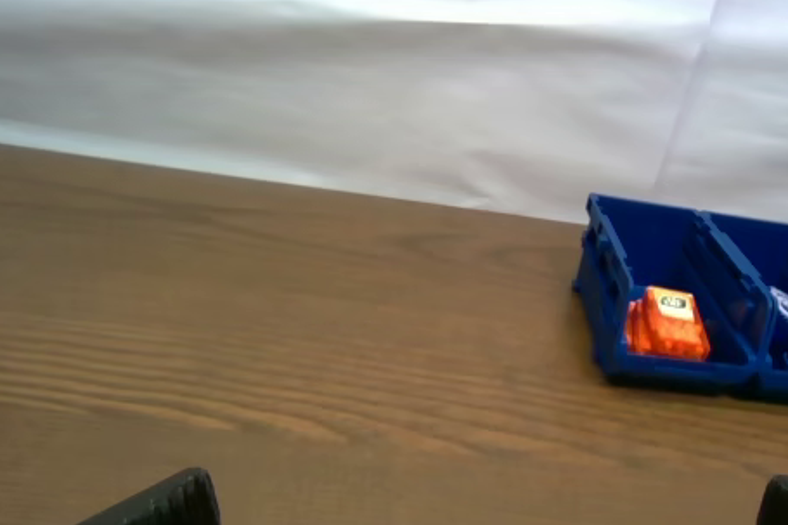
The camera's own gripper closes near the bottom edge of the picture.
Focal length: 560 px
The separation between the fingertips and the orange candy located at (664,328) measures 31.7 centimetres.
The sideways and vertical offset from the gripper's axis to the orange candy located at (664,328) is 11.1 centimetres to the right and 11.5 centimetres down.
